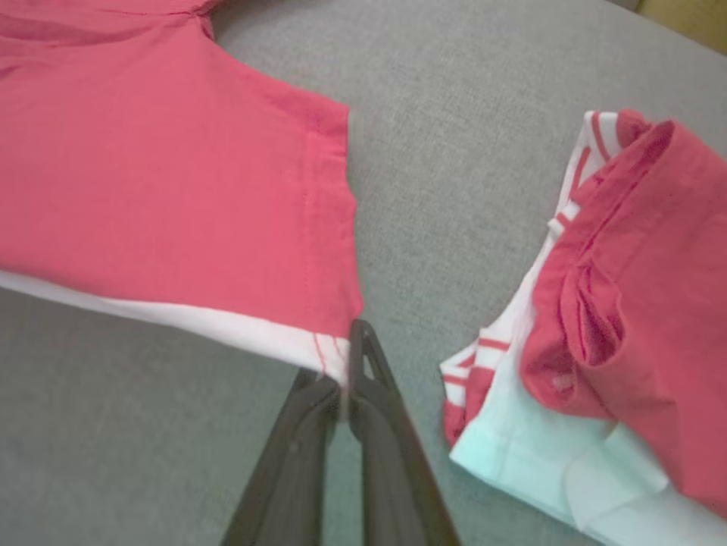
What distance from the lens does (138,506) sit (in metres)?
0.14

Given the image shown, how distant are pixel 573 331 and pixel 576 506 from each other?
72mm

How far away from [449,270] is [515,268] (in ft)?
0.10

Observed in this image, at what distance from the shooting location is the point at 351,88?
0.696 feet

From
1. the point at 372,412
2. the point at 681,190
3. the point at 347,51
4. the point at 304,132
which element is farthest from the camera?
the point at 347,51

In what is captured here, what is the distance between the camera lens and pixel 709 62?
0.906ft

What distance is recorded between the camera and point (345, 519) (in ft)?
0.48

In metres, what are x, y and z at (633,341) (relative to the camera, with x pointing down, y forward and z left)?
(0.023, 0.126, -0.090)

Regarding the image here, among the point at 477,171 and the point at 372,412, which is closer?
the point at 372,412

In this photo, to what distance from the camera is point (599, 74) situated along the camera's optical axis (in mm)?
243

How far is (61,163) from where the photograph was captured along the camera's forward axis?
0.517 feet

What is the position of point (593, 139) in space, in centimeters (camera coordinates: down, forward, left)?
(-6.4, 19.0, -11.1)

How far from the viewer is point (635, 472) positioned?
0.14 meters

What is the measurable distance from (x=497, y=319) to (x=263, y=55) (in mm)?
190

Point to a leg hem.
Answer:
[328,344]

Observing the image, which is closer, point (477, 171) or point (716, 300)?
point (716, 300)

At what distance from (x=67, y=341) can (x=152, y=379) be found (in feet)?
0.15

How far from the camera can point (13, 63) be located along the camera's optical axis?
0.580 ft
